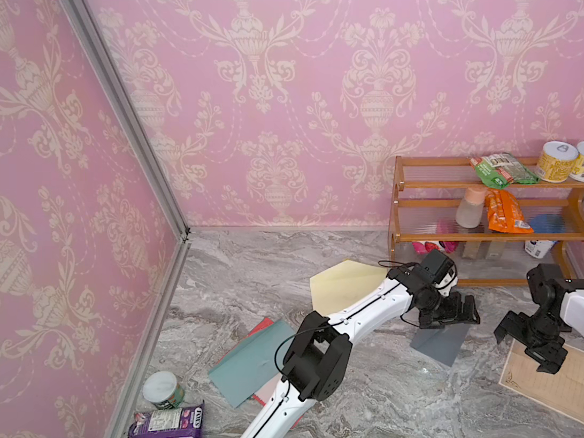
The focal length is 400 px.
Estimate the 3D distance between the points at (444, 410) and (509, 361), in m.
0.21
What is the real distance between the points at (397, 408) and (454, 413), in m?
0.12
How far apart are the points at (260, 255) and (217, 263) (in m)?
0.12
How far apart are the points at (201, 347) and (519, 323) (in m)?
0.74
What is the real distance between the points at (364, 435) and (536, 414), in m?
0.38
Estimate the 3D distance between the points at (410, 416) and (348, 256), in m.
0.48
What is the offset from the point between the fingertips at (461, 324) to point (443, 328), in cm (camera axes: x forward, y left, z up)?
2.2, 4.0, -1.4
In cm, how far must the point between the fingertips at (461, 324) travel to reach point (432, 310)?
13.8
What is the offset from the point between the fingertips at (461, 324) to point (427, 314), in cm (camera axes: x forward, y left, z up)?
-9.0, 10.0, 3.5
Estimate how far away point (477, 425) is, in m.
0.86
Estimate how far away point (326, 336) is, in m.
0.67
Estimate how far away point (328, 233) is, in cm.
122.4
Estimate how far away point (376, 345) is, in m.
0.98
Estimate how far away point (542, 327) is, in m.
0.75
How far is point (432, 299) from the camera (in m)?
0.85
